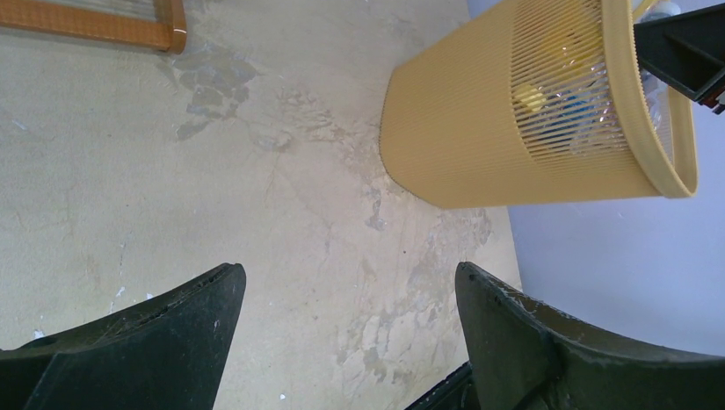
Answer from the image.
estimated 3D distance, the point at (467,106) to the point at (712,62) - 190 millimetres
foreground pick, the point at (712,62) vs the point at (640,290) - the point at (712,62)
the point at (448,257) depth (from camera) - 588 millimetres
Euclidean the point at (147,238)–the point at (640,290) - 733 millimetres
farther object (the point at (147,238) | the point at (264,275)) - the point at (264,275)
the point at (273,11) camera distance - 432 millimetres
